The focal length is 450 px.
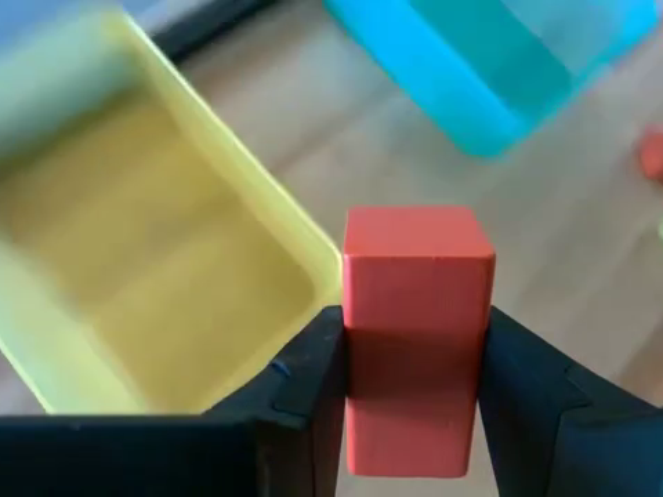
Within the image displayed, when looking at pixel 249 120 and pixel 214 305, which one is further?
pixel 249 120

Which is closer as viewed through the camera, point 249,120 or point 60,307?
point 60,307

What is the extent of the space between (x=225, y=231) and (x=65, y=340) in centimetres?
10.1

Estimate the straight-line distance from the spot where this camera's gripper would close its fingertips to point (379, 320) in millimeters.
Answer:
21

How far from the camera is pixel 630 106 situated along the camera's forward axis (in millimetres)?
302

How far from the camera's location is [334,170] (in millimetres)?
279

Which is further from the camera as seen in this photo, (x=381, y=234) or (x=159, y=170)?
(x=159, y=170)

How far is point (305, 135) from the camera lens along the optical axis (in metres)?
0.284

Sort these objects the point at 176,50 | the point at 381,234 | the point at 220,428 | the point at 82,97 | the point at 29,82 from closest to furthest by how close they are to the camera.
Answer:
the point at 220,428, the point at 381,234, the point at 29,82, the point at 82,97, the point at 176,50

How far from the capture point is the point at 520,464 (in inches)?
2.87

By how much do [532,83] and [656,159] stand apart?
97 millimetres

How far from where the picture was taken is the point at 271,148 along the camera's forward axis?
0.281 m

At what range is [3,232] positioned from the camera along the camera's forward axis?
10.26 inches

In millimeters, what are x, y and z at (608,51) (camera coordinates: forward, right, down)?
(254, 166, -118)

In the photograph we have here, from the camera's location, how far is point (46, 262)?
0.845 feet

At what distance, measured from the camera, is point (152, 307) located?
0.833ft

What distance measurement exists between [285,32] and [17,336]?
0.767ft

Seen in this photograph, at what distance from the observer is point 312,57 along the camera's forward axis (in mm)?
300

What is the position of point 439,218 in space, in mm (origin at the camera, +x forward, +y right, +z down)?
(103, 26, -7)

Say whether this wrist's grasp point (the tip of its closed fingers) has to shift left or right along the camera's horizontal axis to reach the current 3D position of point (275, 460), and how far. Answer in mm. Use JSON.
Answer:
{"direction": "left", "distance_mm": 25}

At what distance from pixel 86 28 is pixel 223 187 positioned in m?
0.101

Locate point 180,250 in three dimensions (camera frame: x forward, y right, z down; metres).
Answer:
(0.263, -0.085, 0.001)

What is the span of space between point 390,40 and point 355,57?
0.038 metres

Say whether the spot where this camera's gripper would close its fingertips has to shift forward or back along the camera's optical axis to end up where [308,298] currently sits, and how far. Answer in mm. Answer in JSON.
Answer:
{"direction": "forward", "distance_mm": 150}

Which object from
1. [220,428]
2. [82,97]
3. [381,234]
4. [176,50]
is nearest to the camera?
[220,428]

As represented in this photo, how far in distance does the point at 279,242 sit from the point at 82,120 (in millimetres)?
137

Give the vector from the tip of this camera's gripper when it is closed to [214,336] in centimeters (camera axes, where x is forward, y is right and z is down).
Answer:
(14.3, -8.3, 2.8)
